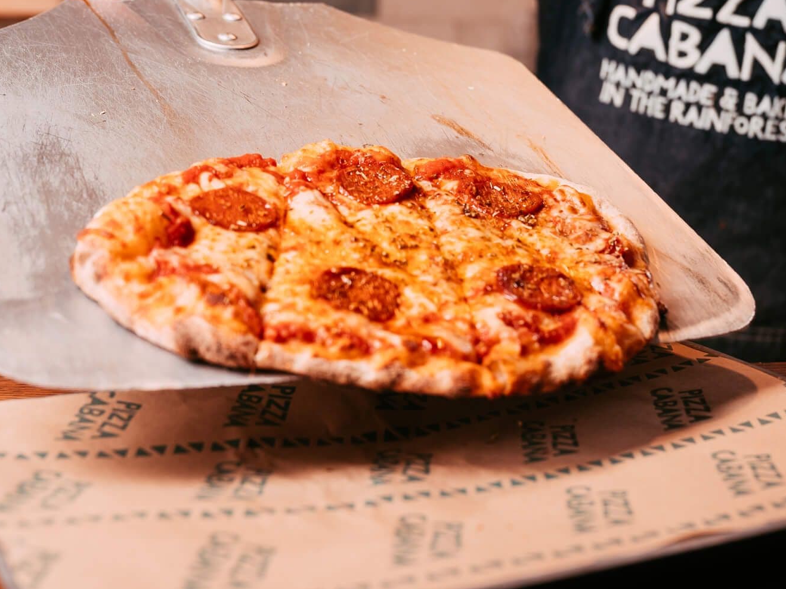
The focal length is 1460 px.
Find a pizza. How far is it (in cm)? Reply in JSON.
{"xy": [376, 272], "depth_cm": 69.5}
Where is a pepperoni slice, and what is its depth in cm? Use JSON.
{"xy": [235, 209], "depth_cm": 71.4}
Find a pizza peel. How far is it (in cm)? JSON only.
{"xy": [214, 102], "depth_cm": 79.3}
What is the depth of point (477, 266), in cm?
71.6
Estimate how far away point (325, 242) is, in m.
0.718
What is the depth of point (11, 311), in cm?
61.9
